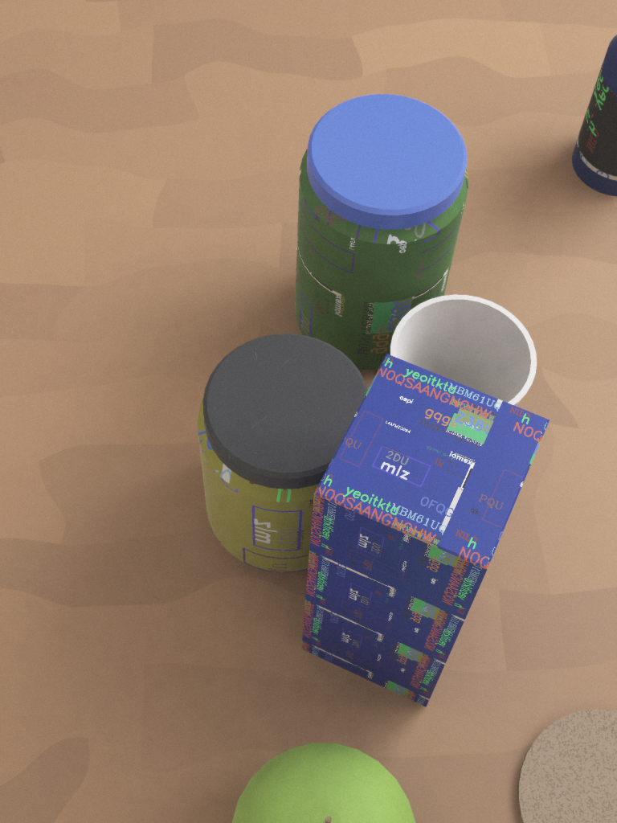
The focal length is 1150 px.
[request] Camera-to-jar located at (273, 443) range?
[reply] Roughly 52.9 cm.
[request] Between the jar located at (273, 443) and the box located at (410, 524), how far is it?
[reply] Roughly 11.7 cm.
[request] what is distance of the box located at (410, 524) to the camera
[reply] Roughly 43.0 cm.
